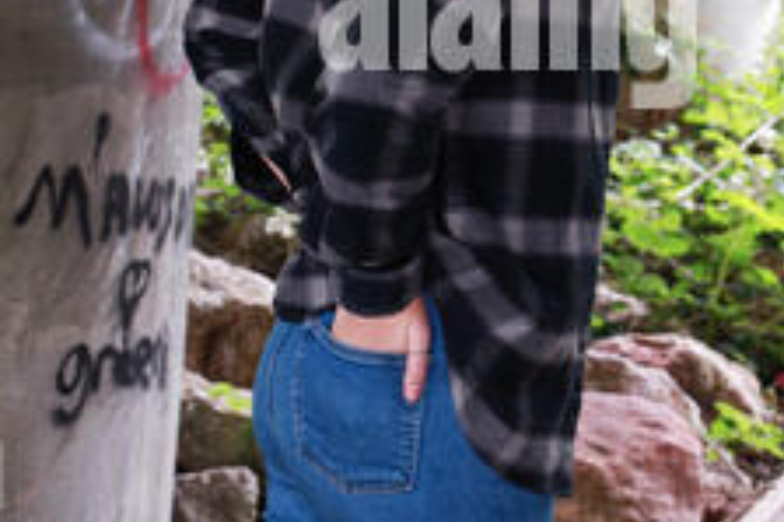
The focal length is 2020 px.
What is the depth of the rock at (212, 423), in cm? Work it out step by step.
Opposite edges: (191, 373), (191, 472)
True span ≈ 27.6 cm
Span in the image = 472 - 373 = 99 px
Distance from the camera = focal length * true span / span in the image = 2020 * 27.6 / 99 = 563.2 cm
